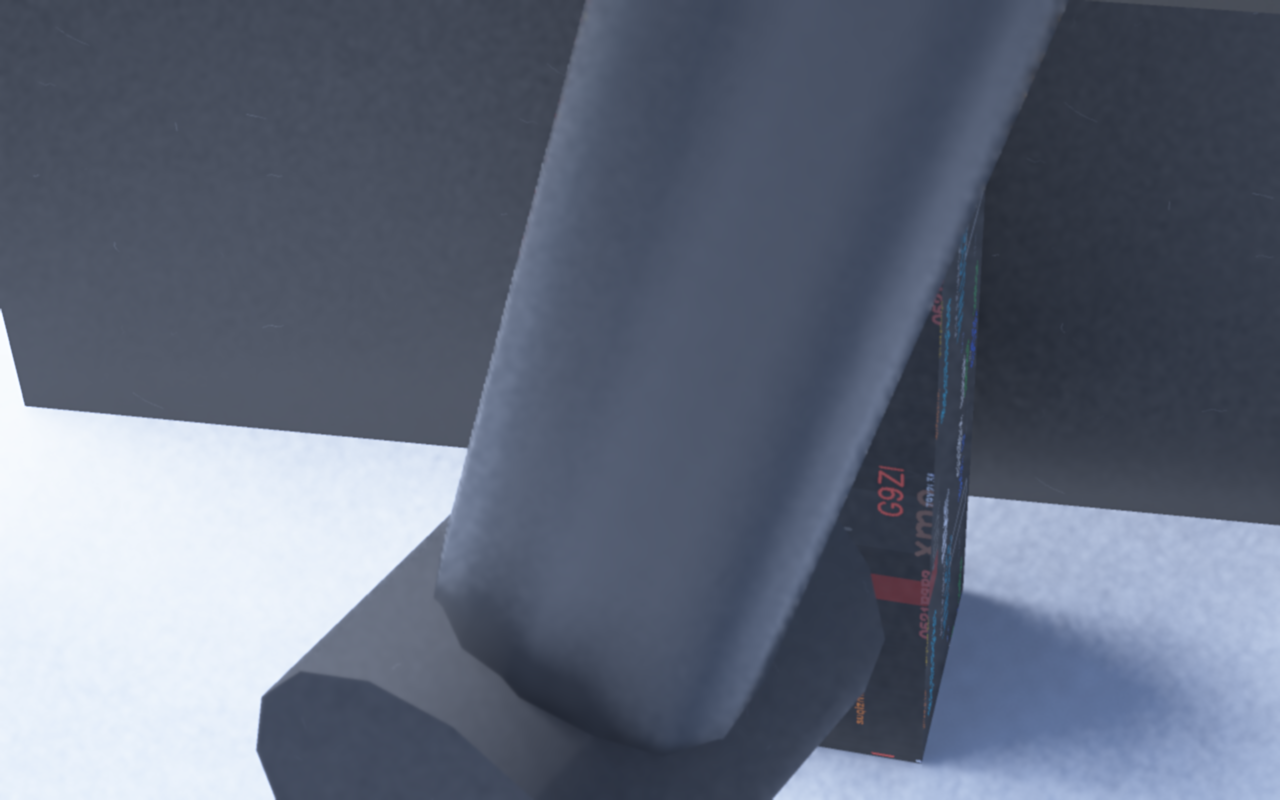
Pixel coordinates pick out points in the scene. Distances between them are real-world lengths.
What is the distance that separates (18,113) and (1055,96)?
0.899ft

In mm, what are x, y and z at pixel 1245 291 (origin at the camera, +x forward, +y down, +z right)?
(755, -28, 155)

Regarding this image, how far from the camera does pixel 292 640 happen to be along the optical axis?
2.598 feet

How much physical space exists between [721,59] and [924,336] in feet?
0.992

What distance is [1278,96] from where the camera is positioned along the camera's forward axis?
712mm

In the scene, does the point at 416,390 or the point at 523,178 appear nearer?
the point at 523,178

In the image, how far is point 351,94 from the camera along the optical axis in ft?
2.497

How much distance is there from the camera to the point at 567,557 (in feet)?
1.447

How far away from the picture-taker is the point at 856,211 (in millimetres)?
373

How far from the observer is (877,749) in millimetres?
752

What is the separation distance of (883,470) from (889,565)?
0.103 feet

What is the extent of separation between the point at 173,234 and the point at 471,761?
365mm

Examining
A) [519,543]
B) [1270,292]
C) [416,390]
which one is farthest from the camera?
[416,390]

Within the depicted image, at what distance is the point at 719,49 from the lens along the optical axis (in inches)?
14.00

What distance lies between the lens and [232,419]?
0.852 meters

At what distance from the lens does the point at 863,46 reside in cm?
34.8

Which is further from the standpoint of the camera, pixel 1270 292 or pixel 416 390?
pixel 416 390

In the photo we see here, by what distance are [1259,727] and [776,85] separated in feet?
1.454

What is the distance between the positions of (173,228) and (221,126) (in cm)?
4.1

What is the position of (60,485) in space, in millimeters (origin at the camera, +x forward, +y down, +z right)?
(839, 24, -165)

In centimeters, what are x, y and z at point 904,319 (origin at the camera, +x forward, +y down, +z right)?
(40.2, -1.1, 3.6)

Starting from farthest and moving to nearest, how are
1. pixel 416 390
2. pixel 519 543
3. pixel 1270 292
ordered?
pixel 416 390 → pixel 1270 292 → pixel 519 543
